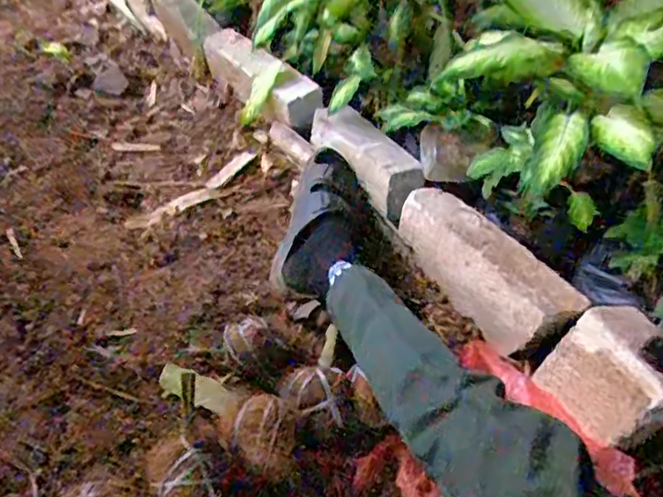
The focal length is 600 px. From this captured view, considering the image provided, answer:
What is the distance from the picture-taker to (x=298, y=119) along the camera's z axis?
113.3cm

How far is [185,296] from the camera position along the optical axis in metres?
0.94

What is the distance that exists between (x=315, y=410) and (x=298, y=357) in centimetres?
9.7

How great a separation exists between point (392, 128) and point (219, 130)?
0.44m

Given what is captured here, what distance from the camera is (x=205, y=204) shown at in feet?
3.54

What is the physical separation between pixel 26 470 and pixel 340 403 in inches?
14.35

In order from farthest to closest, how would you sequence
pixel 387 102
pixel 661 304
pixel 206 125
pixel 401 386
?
pixel 206 125 → pixel 387 102 → pixel 661 304 → pixel 401 386

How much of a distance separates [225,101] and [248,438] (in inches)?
33.52

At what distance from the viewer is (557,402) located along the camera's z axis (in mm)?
781

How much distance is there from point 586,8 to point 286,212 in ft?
1.89

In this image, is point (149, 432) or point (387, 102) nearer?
point (149, 432)

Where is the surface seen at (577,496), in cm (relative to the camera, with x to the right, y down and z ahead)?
(20.5, 20.6, 49.8)

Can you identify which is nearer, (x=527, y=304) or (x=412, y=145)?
(x=527, y=304)

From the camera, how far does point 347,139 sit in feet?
3.40

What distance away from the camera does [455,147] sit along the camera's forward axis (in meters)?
0.92

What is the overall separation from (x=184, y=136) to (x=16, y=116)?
0.35 m

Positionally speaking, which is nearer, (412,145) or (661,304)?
(661,304)

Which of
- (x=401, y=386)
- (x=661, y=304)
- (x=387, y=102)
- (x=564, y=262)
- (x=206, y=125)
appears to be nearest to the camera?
(x=401, y=386)

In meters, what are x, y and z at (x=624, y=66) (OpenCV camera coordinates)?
(0.326, -0.203, 0.668)

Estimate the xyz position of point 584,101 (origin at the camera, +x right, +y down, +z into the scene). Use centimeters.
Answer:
(32.3, -18.7, 76.7)

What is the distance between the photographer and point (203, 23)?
52.73 inches

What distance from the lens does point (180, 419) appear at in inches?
28.70

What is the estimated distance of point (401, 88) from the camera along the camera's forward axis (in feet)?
3.21
